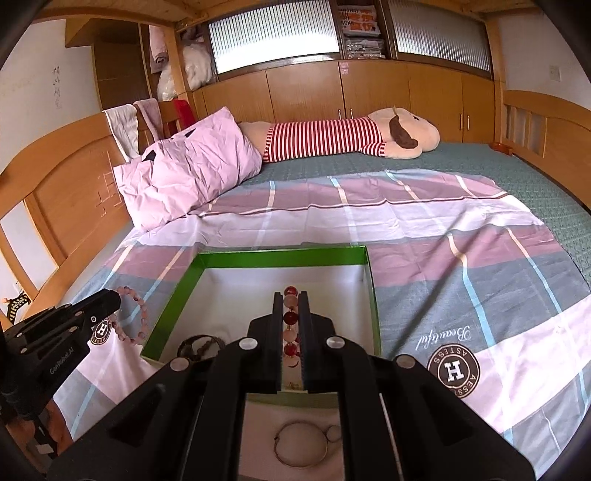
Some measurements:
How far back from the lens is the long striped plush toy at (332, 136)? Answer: 92.2 cm
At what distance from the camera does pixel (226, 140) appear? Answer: 77.1 cm
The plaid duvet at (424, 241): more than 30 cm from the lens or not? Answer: yes
